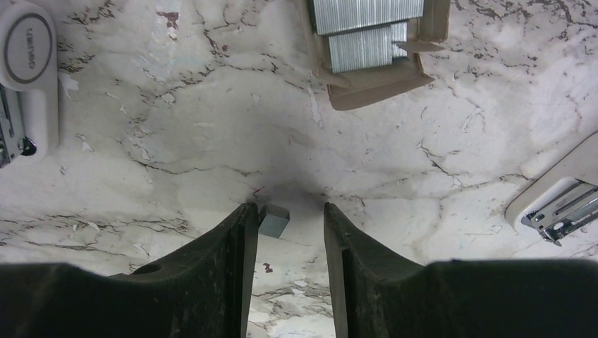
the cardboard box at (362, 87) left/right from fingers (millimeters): 27 right
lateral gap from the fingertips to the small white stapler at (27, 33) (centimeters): 7.3 left
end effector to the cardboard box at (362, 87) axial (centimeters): 1.0
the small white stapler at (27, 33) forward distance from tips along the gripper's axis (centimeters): 0.5
